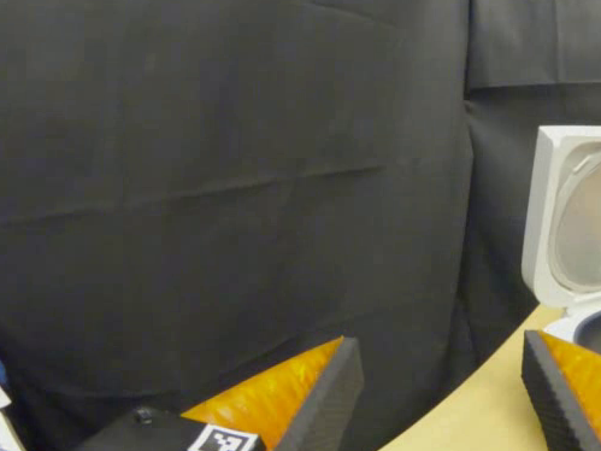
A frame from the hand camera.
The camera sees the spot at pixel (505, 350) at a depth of 22.6 in.
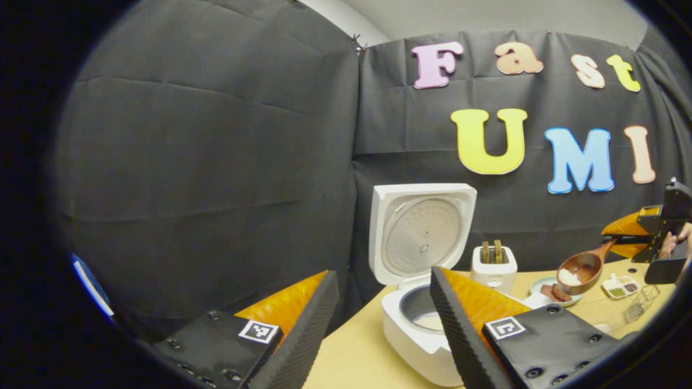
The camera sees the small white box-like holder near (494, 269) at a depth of 19.4 in.
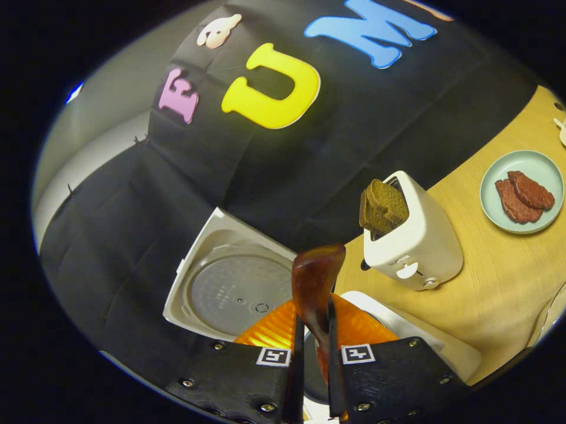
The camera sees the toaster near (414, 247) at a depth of 8.5 in.
